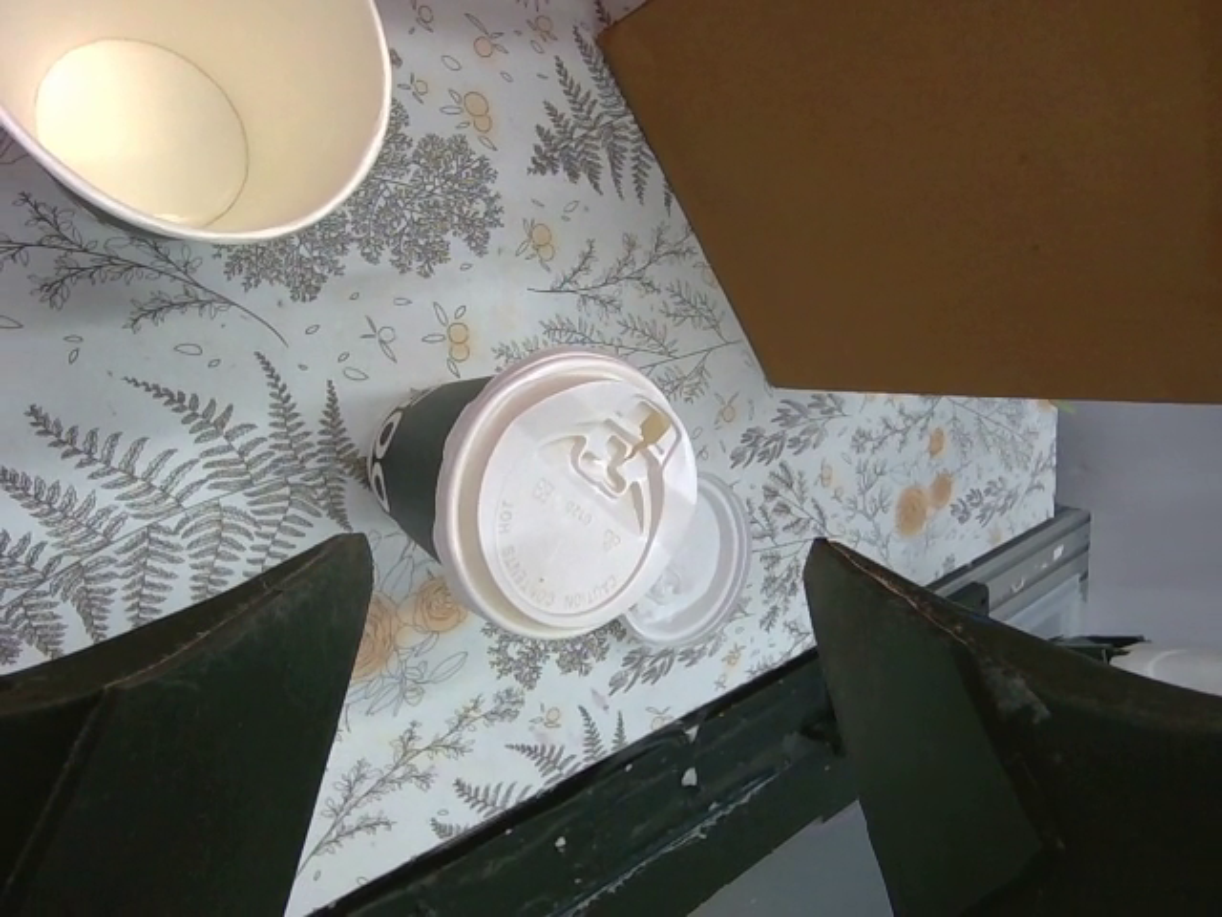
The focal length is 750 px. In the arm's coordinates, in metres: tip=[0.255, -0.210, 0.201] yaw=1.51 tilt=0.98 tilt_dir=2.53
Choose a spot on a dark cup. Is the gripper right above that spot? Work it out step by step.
Dark cup: at (409, 444)
Going straight down, the gripper lands at: (432, 511)
Error right in the picture ≈ 0.015 m (as if seen from straight overhead; perspective puts the point's pixel left of the landing spot)
Error up in the picture ≈ 0.015 m
Picture right, in the arm's axes = (cos(yaw), sin(yaw)) = (cos(1.51), sin(1.51)) = (0.061, 0.998)
Picture up, in the arm's axes = (-sin(yaw), cos(yaw)) = (-0.998, 0.061)
Move = error right * picture right + error up * picture up = 0.015 * (0.061, 0.998) + 0.015 * (-0.998, 0.061) = (-0.014, 0.016) m
Target = tip + move = (0.255, -0.210) + (-0.014, 0.016) = (0.241, -0.194) m
Length of the move = sqrt((-0.014)^2 + 0.016^2) = 0.021 m
Lined up (within 0.02 m)? 0.021 >= 0.02, so no
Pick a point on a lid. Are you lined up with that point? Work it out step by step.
Lid: at (697, 591)
Going straight down, the gripper lands at: (432, 511)
Error right in the picture ≈ 0.196 m
Error up in the picture ≈ -0.072 m
Picture right, in the arm's axes = (cos(yaw), sin(yaw)) = (cos(1.51), sin(1.51)) = (0.061, 0.998)
Picture up, in the arm's axes = (-sin(yaw), cos(yaw)) = (-0.998, 0.061)
Move = error right * picture right + error up * picture up = 0.196 * (0.061, 0.998) + (-0.072) * (-0.998, 0.061) = (0.084, 0.191) m
Target = tip + move = (0.255, -0.210) + (0.084, 0.191) = (0.339, -0.019) m
Length of the move = sqrt(0.084^2 + 0.191^2) = 0.209 m
Lined up (within 0.02 m)? 0.209 >= 0.02, so no
